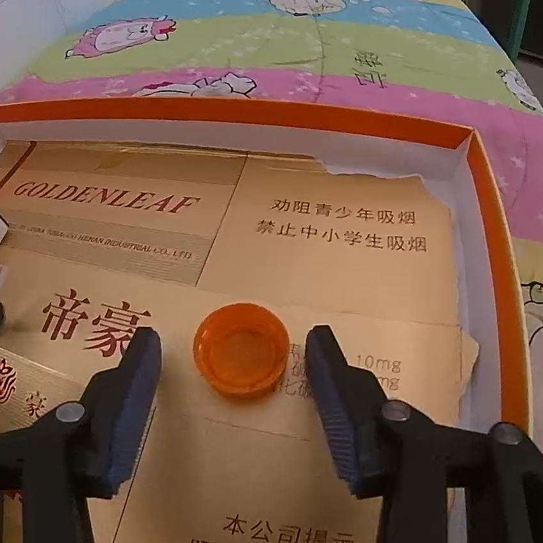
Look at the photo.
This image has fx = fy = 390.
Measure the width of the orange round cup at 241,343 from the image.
From the image, the width of the orange round cup at 241,343 is estimated at 0.030 m.

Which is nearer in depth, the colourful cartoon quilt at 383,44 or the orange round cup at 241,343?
Between the colourful cartoon quilt at 383,44 and the orange round cup at 241,343, the one more in the foreground is the orange round cup.

